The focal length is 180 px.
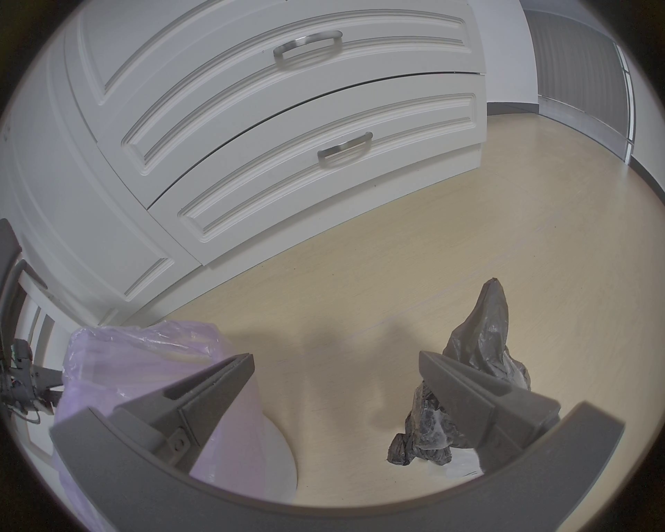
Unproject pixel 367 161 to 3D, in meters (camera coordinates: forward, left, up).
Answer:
(0.327, -0.071, 0.211)

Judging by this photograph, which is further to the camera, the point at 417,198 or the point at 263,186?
the point at 417,198

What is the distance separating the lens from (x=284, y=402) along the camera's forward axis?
21.4 centimetres

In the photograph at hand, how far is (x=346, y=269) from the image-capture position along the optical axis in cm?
32.4

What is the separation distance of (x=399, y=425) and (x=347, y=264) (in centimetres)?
25.9

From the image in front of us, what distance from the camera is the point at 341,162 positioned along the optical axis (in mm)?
319

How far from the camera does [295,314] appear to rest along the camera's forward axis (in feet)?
0.993

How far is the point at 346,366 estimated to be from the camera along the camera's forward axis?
0.221 m

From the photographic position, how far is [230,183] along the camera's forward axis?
0.287m

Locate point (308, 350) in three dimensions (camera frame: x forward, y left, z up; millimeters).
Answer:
(254, 36, -127)

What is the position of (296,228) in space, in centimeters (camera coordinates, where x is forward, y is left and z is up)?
(39.8, 8.1, 8.7)

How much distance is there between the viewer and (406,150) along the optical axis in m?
0.326

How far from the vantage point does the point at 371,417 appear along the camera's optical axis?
6.74 inches

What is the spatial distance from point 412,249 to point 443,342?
6.51 inches

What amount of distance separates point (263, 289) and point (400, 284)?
0.274m

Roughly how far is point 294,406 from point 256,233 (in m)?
0.333

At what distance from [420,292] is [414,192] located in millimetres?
283

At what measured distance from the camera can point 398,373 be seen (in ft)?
0.634

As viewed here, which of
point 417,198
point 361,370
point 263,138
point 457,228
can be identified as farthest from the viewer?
point 417,198

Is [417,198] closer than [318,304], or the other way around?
[318,304]

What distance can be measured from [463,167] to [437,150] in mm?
125

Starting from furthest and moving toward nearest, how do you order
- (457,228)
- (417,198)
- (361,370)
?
(417,198) > (457,228) > (361,370)
